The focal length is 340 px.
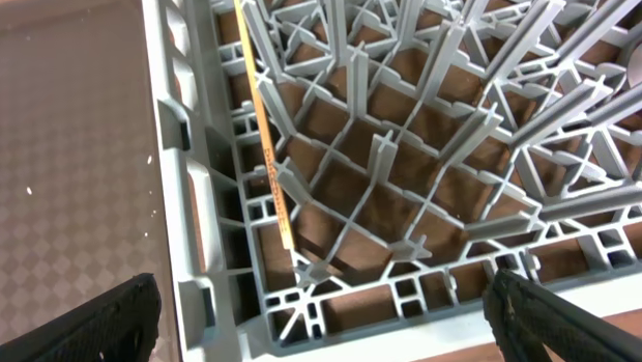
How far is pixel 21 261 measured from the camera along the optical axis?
26.9cm

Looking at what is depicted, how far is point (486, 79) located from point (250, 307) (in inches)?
9.49

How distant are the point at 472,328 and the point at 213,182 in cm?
18.1

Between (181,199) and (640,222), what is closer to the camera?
(181,199)

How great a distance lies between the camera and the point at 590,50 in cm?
26.0

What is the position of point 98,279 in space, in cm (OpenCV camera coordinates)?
(-17.3, 7.7, 25.9)

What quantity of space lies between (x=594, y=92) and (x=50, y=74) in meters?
0.418

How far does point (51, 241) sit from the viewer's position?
0.270 meters

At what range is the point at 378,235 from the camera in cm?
24.6

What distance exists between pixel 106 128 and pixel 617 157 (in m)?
0.394

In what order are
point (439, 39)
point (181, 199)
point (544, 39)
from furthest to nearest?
point (544, 39), point (439, 39), point (181, 199)

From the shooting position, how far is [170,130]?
0.590 ft

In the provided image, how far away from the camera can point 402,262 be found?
236 millimetres

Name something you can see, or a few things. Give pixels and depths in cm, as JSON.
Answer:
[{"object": "wooden stick", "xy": [265, 138], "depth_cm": 24.8}]

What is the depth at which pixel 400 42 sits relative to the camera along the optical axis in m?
0.261

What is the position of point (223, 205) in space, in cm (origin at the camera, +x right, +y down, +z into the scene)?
(-6.4, 1.6, 21.8)

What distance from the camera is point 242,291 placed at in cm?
23.0

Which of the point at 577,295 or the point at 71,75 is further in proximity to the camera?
the point at 71,75
